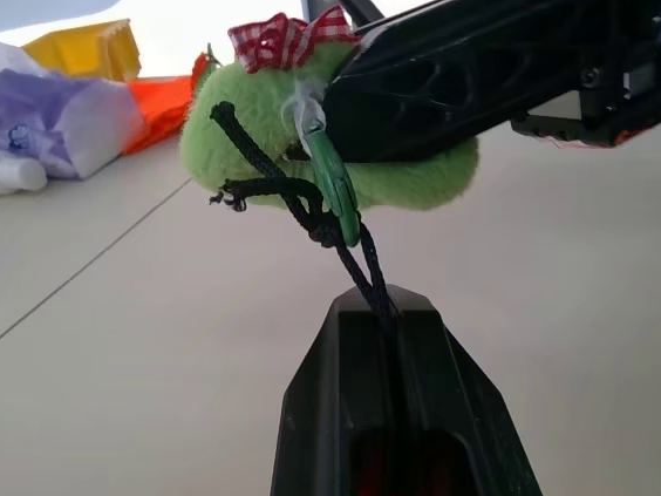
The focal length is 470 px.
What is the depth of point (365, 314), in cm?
8.0
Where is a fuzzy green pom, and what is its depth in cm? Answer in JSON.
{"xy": [428, 184], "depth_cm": 10.7}
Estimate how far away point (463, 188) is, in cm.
11.0
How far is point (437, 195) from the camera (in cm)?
10.9
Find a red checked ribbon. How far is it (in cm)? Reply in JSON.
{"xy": [279, 43], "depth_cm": 9.2}
